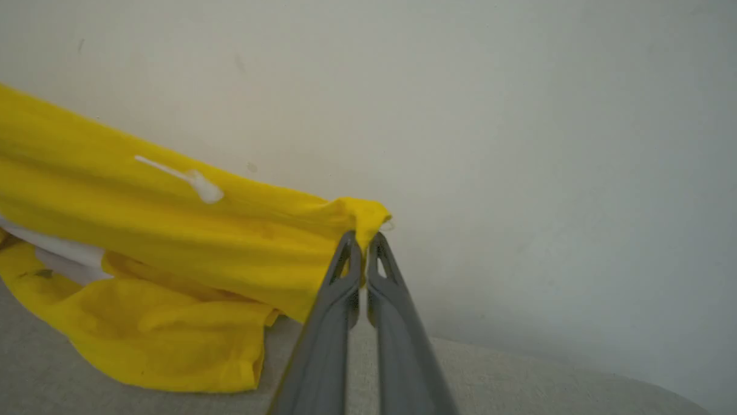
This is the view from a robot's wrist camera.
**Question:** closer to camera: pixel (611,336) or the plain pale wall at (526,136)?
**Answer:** The nearer one is the plain pale wall at (526,136).

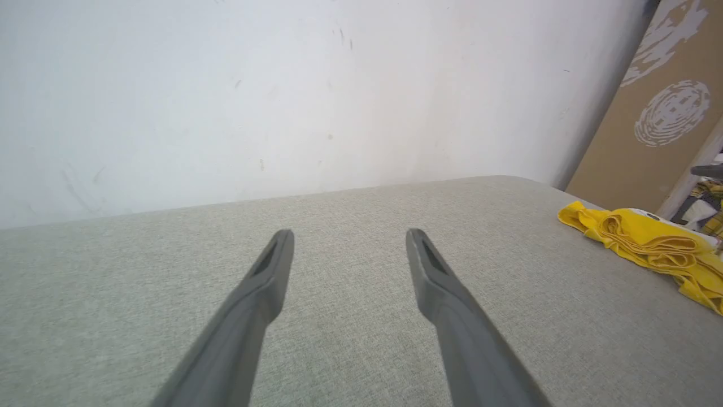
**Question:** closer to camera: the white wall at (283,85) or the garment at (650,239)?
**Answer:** The nearer one is the garment.

